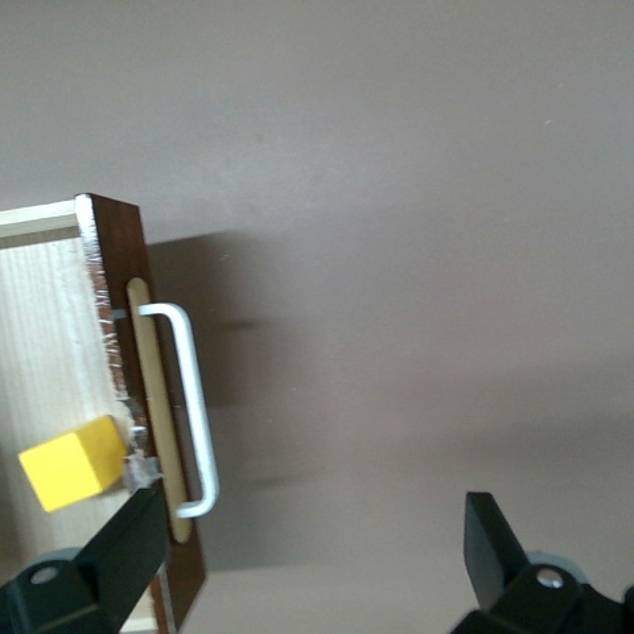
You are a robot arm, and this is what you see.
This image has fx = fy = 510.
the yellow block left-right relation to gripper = left
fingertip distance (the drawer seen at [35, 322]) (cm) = 35.6
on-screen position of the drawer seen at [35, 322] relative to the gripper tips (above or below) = above
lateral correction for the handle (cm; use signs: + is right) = -11.3
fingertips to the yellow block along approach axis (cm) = 20.4
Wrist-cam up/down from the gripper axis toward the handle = up
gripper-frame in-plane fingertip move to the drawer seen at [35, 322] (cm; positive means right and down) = (-24.6, -2.7)
